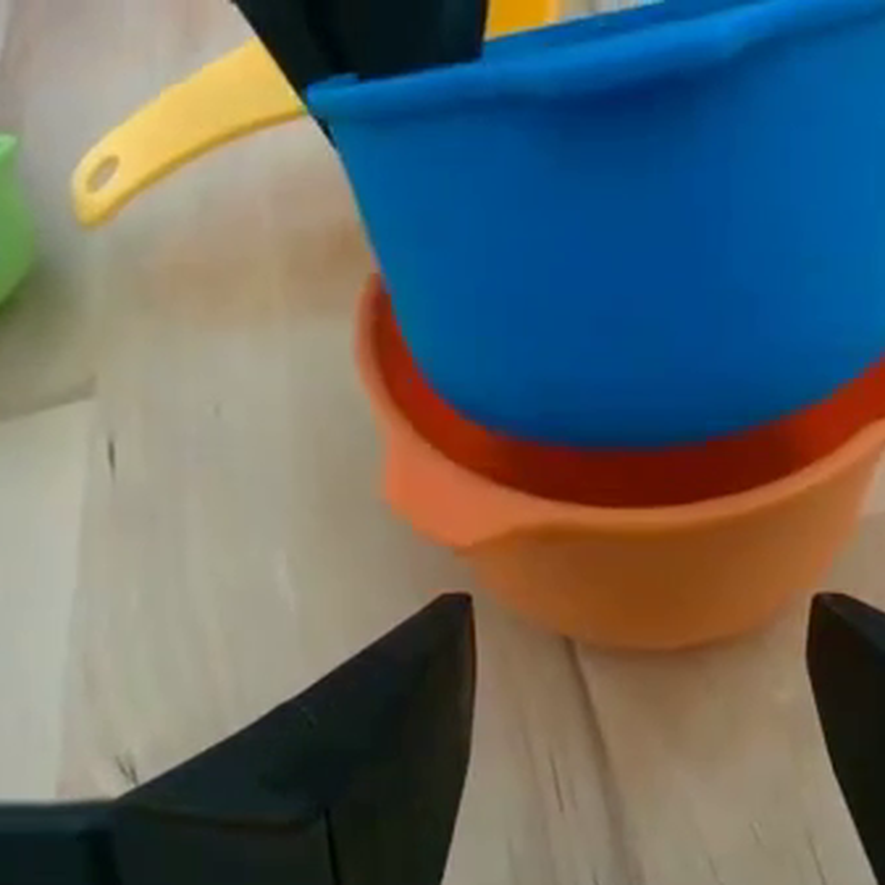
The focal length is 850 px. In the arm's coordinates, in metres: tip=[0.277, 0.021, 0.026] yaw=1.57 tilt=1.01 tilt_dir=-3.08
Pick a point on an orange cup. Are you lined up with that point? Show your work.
Orange cup: at (647, 550)
Where the gripper would land if it went straight down: (661, 744)
Gap right in the image ≈ 0.000 m
Gap up in the image ≈ 0.009 m
Image right, in the arm's axes = (cos(yaw), sin(yaw)) = (cos(1.57), sin(1.57)) = (0.001, 1.000)
Image up, in the arm's axes = (-sin(yaw), cos(yaw)) = (-1.000, 0.001)
Move = gap right * image right + gap up * image up = 0.000 * (0.001, 1.000) + 0.009 * (-1.000, 0.001) = (-0.009, 0.000) m
New position = tip + move = (0.277, 0.021) + (-0.009, 0.000) = (0.268, 0.021) m
Distance to move = sqrt((-0.009)^2 + 0.000^2) = 0.009 m
Lined up (within 0.02 m)? 0.009 < 0.02, so yes
